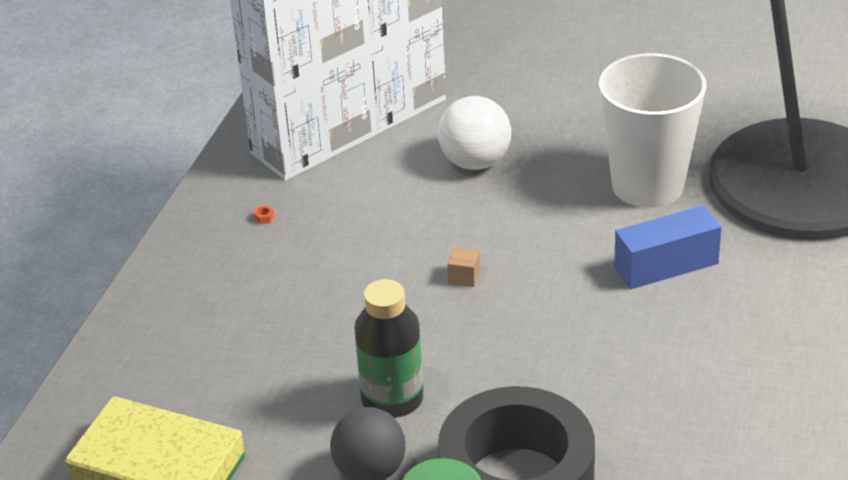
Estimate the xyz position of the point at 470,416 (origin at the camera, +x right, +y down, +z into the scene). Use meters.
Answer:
(0.035, 0.131, 1.309)

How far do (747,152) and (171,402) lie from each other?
0.568 m

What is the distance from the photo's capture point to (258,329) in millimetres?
1465

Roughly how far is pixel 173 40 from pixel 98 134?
27.8 cm

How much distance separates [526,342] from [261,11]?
364mm

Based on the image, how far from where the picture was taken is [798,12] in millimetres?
1798

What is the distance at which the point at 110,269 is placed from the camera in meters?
2.526

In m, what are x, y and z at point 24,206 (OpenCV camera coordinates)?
(-0.601, -0.050, 2.648)

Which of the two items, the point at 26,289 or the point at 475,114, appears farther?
the point at 26,289

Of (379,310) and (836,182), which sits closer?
(379,310)

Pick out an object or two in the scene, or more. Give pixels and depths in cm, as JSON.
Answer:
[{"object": "cup", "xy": [650, 137], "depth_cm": 150.3}, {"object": "ball", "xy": [367, 444], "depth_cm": 129.0}]

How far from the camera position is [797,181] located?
5.105ft

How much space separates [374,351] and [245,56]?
0.363 m

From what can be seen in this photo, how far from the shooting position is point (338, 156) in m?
1.644

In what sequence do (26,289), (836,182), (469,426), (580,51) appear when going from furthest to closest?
(26,289)
(580,51)
(836,182)
(469,426)

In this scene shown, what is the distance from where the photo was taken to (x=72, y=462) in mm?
1319

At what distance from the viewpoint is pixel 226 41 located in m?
2.972

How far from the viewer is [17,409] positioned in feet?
7.592
